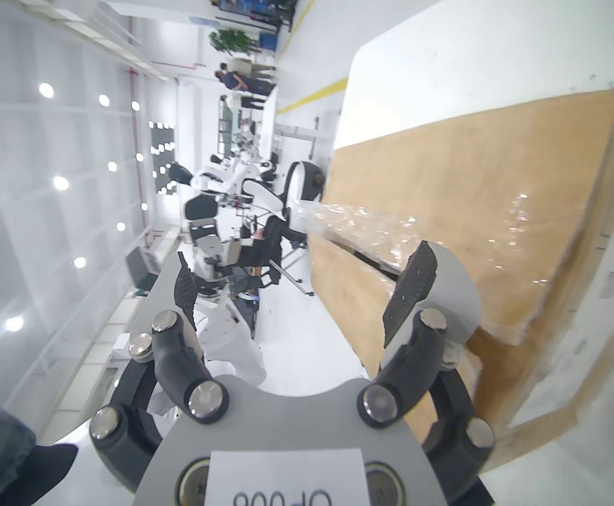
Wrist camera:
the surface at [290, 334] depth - 316.9 cm
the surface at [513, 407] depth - 10.9 cm
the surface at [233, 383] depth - 6.2 cm
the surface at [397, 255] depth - 18.4 cm
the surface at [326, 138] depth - 230.0 cm
